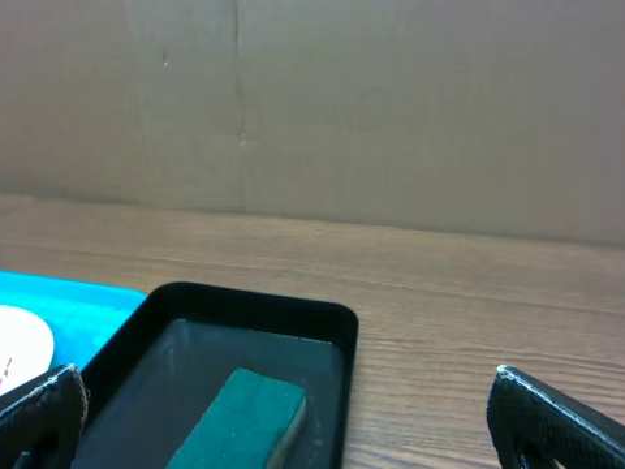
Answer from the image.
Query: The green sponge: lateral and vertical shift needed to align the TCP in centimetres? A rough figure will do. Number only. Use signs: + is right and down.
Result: -3, +15
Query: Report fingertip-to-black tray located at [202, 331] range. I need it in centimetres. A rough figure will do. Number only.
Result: 31
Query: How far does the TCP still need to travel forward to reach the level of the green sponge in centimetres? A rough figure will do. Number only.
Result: 11
